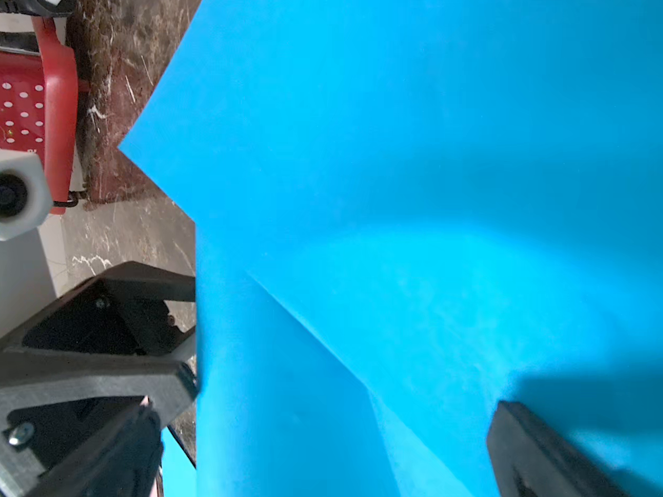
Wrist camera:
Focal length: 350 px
Input: How much lateral travel brings the tool tip in line with the blue sheet at (616,256)?
A. 6.1 centimeters left
B. 6.1 centimeters right
Output: B
Input: How far back from the lens is the blue sheet at (616,256)?
A. 7.5 centimeters
B. 13.9 centimeters
Output: A
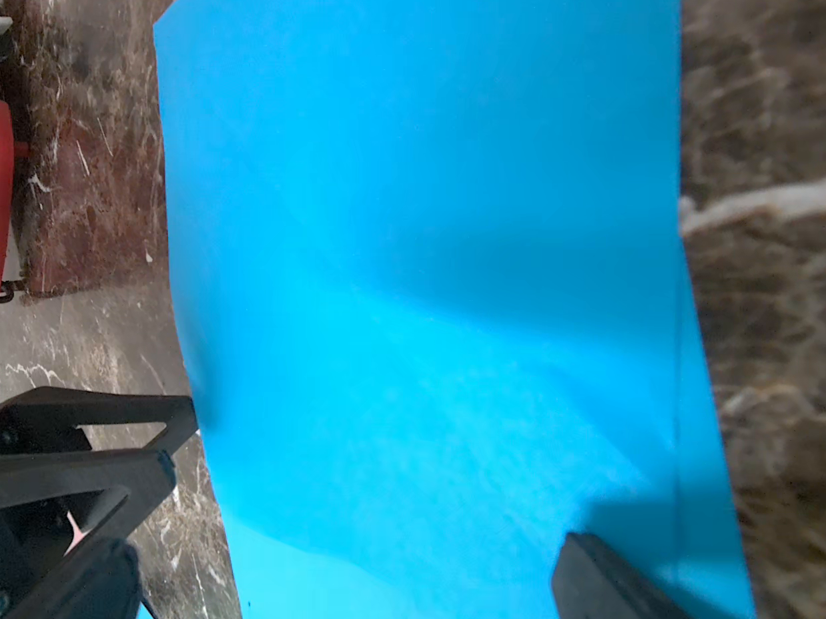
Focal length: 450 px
Input: How much lateral travel brings the tool tip in line with the blue sheet at (418,68) in cm?
Output: 1.6 centimeters right
Input: How far back from the lens is the blue sheet at (418,68)?
A. 6.8 centimeters
B. 10.8 centimeters
C. 4.2 centimeters
Output: B
